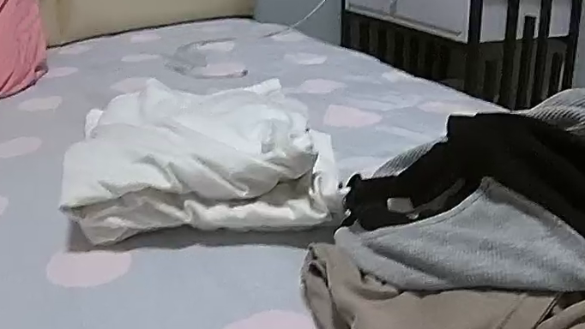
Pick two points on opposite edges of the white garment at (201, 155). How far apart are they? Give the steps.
Real size ≈ 23.9 cm
Opposite edges: (63, 166), (331, 146)
Size in the image = √((331 − 63)² + (166 − 146)²) = 269 px
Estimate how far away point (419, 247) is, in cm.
36.5
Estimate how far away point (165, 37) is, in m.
1.22
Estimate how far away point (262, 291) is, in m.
0.45
